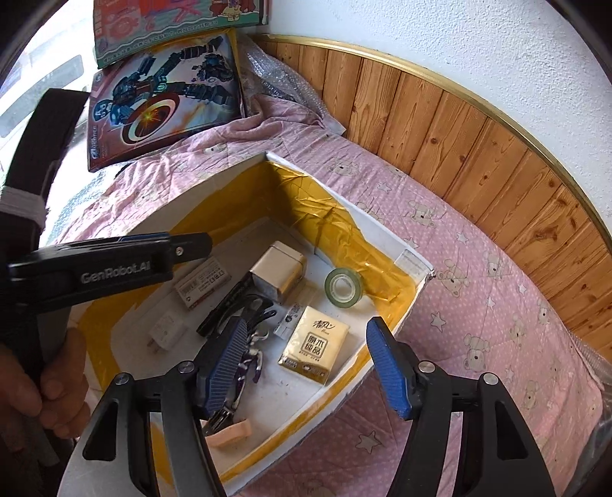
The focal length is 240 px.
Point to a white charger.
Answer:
[166, 334]

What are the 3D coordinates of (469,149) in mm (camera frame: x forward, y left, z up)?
(322, -302, 203)

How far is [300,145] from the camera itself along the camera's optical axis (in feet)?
1.499

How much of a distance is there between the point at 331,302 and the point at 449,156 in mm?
362

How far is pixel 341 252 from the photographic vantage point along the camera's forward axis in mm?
272

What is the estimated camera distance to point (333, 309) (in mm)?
282

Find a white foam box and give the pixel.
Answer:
(415, 263)

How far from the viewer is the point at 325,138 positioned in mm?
486

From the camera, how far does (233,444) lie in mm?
186

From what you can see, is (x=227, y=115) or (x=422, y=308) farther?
(x=227, y=115)

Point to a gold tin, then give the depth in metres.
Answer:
(278, 270), 0.254 metres

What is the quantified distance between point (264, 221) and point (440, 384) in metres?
0.311

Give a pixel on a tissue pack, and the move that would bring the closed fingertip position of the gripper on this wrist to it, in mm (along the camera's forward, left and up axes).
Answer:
(316,345), offset (103, -10, -53)

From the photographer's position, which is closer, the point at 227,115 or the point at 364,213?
the point at 364,213

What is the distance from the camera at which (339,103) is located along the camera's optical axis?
0.461 m

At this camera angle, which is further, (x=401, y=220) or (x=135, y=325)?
(x=401, y=220)

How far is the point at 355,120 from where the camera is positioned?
46.7 cm

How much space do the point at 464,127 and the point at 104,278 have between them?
498 millimetres

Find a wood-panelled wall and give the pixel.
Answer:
[478, 134]

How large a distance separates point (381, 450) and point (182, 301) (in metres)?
0.304

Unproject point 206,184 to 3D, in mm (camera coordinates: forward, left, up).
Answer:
(221, 103, 78)

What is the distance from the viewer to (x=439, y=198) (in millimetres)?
424

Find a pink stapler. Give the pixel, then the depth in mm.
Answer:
(229, 432), 176 mm
